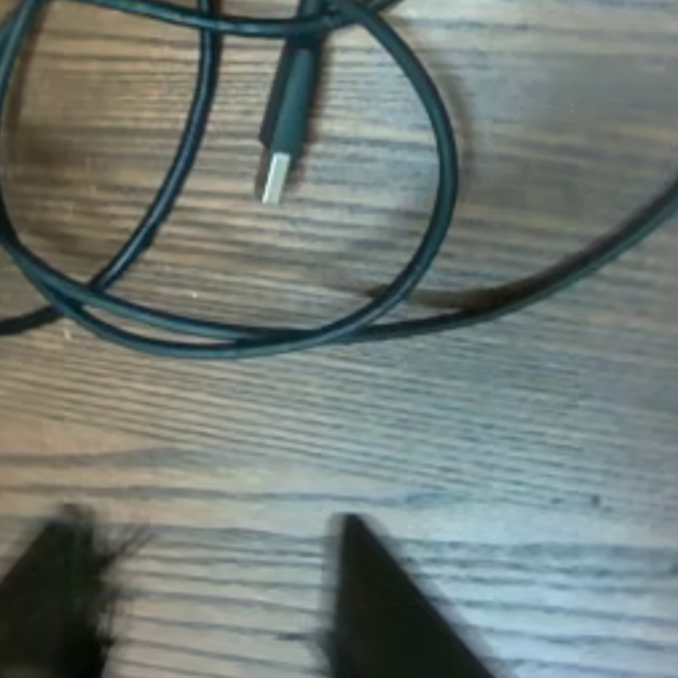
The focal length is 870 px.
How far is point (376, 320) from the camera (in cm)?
21.3
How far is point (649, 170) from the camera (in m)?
0.19
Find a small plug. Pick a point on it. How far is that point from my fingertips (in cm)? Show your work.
Where the fingertips would meet: at (226, 553), depth ≈ 9.5 cm
Small plug: at (298, 65), depth ≈ 19.9 cm
Ahead = object depth - fingertip depth = 19.9 - 9.5 = 10.4 cm
Right of the fingertips ≈ 1.6 cm
Down from the fingertips ≈ -7.3 cm
Distance = sqrt(ahead^2 + right^2 + down^2) = sqrt(10.4^2 + 1.6^2 + (-7.3)^2) = 12.8 cm
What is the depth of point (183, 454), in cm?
24.8
